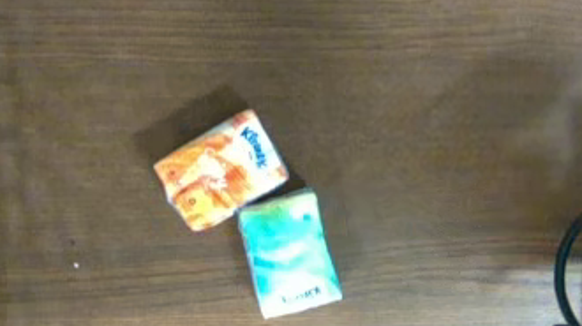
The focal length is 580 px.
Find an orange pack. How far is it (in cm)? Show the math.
Pixel: (223, 170)
Opposite edges: (172, 202), (270, 143)
Span in the image = sqrt((270 - 172)**2 + (202 - 143)**2) = 114 px
Actual span ~ 7.5 cm
Depth = focal length * actual span / span in the image = 580 * 7.5 / 114 = 38.2 cm
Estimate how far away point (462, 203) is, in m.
0.407
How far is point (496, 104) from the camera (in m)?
0.405
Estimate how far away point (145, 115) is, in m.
0.396
